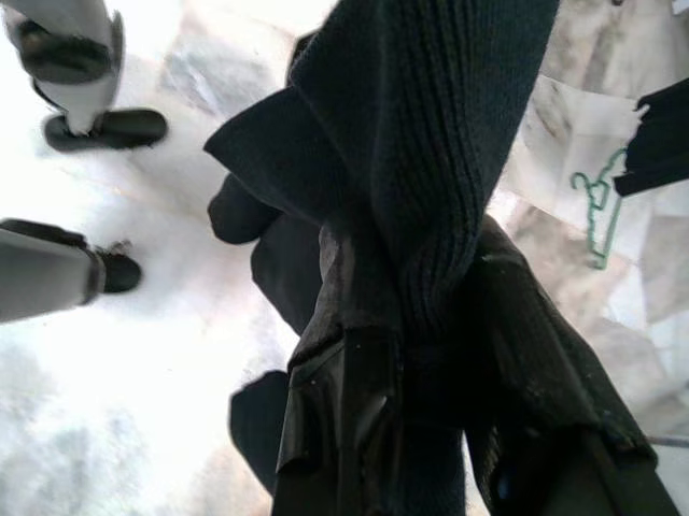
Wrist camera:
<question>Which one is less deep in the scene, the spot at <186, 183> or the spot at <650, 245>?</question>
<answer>spot at <186, 183></answer>
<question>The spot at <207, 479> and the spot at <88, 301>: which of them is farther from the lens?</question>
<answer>spot at <207, 479></answer>
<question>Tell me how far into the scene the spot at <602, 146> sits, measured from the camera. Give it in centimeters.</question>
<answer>104</answer>
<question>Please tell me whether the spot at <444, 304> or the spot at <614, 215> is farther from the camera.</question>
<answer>spot at <614, 215></answer>
